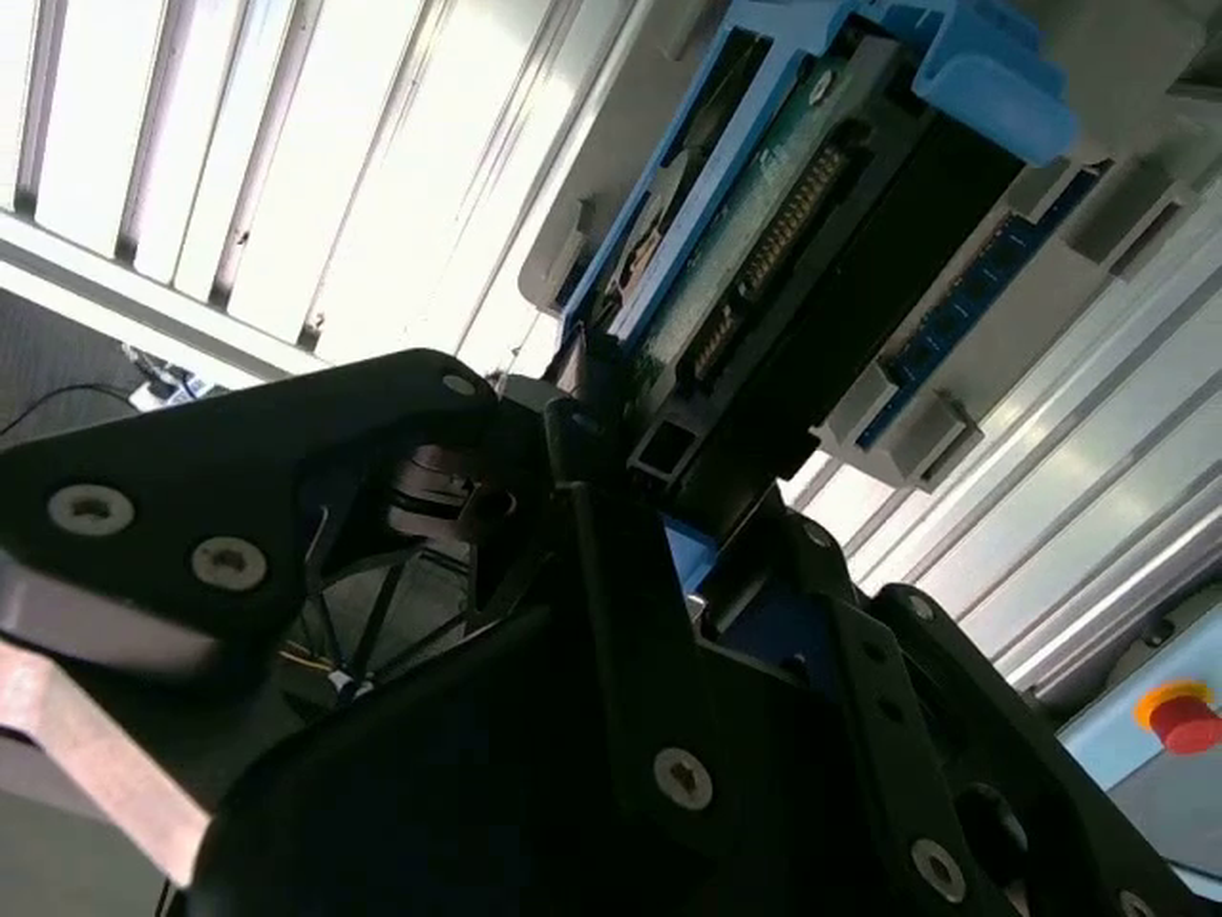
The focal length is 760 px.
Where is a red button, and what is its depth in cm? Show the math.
Pixel: (1186, 725)
Opposite edges: (1185, 698), (1185, 753)
Span in pixels = 753 − 698 = 55 px
Real span ≈ 2.7 cm
Depth = focal length × real span / span in pixels = 760 × 2.7 / 55 = 37.3 cm
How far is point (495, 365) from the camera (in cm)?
34.1
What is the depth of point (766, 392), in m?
0.108
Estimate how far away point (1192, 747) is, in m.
0.376
